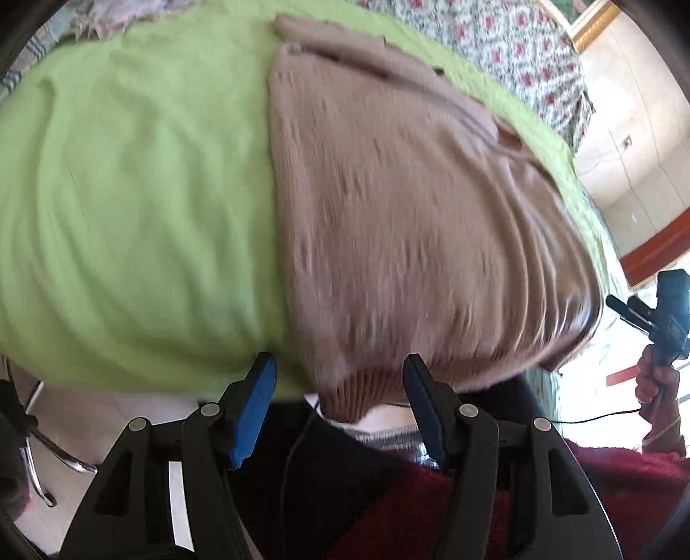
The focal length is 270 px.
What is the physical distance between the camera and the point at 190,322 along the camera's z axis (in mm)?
98

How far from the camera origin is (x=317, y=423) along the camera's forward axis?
10.93 inches

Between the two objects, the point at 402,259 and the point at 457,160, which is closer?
the point at 402,259

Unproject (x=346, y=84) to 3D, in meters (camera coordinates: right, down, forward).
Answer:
(0.006, -0.179, 0.181)

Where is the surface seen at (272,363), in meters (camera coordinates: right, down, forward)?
(-0.029, 0.032, 0.109)

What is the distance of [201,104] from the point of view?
0.120m

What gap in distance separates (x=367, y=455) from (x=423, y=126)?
0.344 metres

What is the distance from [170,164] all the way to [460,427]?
159mm

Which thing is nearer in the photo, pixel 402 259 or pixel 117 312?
pixel 117 312

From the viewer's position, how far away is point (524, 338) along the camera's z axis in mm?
183

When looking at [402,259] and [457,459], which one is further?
[402,259]

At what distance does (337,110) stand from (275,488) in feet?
1.098

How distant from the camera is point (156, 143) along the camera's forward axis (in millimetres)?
97

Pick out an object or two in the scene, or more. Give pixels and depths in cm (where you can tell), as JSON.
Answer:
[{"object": "chrome chair leg", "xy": [63, 456]}, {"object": "small tan knit sweater", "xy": [400, 215], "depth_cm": 14.6}, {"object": "light green cloth", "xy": [129, 194], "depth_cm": 8.5}]

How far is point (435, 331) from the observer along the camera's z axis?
146 mm

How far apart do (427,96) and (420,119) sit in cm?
8.7

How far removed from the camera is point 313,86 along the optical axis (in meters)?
0.172

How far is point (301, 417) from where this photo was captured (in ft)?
0.902
